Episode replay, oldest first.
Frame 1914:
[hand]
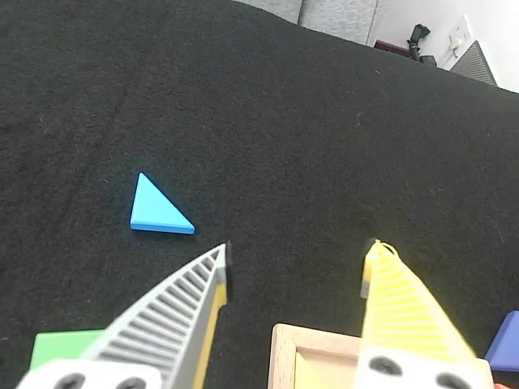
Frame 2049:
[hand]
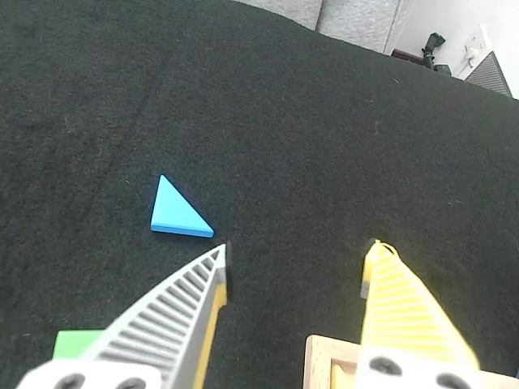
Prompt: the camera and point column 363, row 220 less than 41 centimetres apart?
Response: Yes

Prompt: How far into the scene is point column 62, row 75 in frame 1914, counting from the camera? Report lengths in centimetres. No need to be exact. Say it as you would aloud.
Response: Twenty-five centimetres

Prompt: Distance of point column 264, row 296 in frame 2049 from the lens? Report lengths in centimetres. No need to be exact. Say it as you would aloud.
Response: Twenty centimetres

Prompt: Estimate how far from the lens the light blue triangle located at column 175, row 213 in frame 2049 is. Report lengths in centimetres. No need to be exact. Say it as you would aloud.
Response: Twenty centimetres

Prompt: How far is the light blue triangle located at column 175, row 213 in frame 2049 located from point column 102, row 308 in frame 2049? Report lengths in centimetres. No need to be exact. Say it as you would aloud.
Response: Six centimetres

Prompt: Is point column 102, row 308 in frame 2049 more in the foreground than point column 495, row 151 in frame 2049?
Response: Yes

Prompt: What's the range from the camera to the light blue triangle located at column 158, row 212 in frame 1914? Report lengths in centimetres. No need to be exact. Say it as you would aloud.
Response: Twenty centimetres

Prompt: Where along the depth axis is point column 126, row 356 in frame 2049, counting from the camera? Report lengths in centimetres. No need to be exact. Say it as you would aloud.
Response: Eight centimetres

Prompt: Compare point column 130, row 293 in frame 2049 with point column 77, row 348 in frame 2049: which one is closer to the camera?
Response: Point column 77, row 348 in frame 2049

